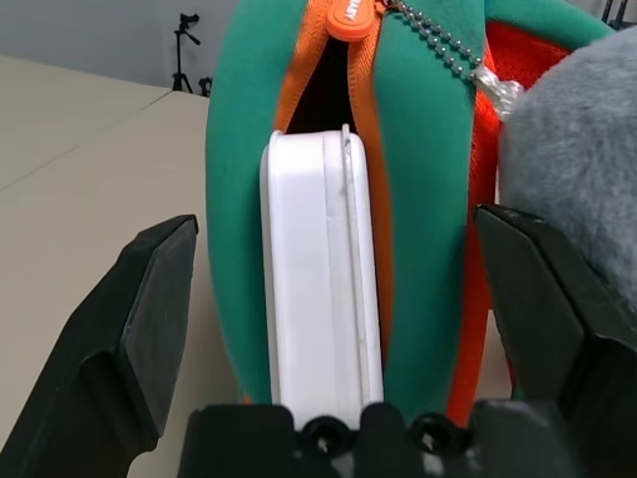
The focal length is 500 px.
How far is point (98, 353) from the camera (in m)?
0.077
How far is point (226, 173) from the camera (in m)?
0.140
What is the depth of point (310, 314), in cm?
12.7
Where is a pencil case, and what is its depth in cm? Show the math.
Position in the image: (320, 270)
Opposite edges: (265, 282), (374, 275)
Size in the image = sqrt((374 - 265)**2 + (282 - 275)**2) = 109 px
True size ~ 2.8 cm
Depth = focal length * true size / size in the image = 500 * 2.8 / 109 = 12.8 cm
